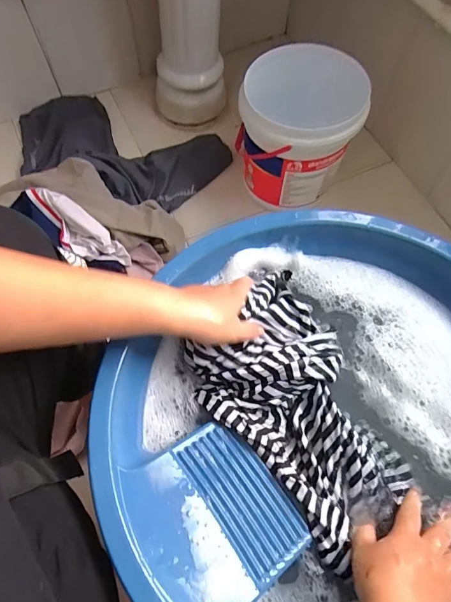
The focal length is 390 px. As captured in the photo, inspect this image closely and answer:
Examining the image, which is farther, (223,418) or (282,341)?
(282,341)

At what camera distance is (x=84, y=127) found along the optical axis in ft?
3.642

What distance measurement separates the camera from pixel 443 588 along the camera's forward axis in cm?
35.2

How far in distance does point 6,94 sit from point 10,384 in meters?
1.178

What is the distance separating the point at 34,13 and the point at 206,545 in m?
1.235

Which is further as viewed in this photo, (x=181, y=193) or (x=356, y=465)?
(x=181, y=193)

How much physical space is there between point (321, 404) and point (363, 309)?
132 millimetres

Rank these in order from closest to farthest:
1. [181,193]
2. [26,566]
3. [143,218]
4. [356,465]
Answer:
[26,566]
[356,465]
[143,218]
[181,193]

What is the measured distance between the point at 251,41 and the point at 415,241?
1028 mm

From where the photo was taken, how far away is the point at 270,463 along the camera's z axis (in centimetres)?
41.3

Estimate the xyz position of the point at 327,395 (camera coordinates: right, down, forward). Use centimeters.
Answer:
(11.3, 10.7, 44.1)

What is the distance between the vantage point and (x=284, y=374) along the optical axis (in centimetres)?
43.6

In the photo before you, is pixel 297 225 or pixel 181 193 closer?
pixel 297 225

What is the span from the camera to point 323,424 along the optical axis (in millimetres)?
434

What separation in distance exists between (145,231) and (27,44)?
0.666m

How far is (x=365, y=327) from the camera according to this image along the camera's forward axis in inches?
18.93

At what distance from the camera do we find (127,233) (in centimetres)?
87.9

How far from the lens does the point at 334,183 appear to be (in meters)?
1.069

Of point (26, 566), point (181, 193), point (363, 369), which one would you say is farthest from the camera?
point (181, 193)

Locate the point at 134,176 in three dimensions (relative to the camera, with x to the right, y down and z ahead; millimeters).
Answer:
(-238, -319, 1027)

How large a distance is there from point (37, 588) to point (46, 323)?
181 millimetres

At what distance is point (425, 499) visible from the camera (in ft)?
1.369

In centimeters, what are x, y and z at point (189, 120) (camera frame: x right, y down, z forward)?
(-10.8, -52.6, 118.4)
